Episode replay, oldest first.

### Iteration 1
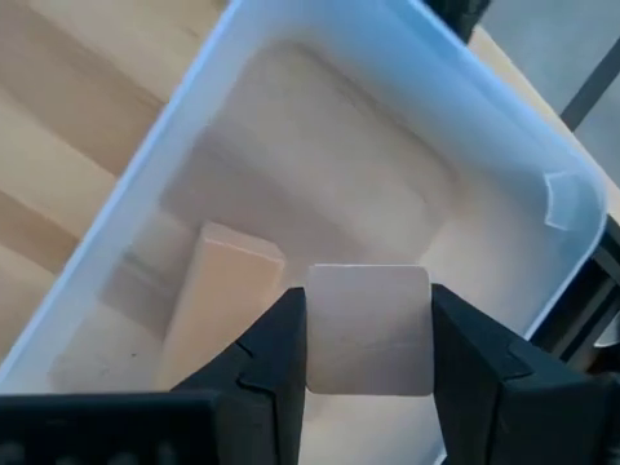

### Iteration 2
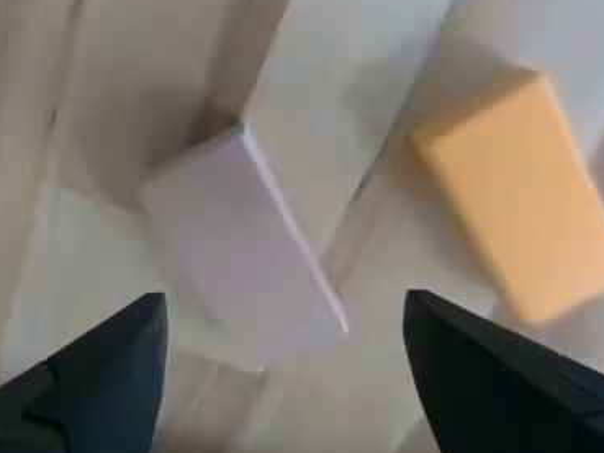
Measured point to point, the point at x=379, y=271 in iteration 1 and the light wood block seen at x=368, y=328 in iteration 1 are 1.3 cm apart.
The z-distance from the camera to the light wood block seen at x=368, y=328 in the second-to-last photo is 9.0 cm.
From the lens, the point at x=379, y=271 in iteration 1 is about 9.3 cm away.
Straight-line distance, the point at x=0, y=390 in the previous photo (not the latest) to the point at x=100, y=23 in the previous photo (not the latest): 14.5 cm.
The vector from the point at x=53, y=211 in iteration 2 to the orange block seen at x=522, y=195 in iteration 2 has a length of 12.4 cm.
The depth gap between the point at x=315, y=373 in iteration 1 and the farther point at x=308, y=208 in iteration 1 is 8.7 cm.
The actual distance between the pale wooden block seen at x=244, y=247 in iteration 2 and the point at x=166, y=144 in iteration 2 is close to 3.5 cm.
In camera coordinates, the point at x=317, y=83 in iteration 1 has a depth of 16.7 cm.
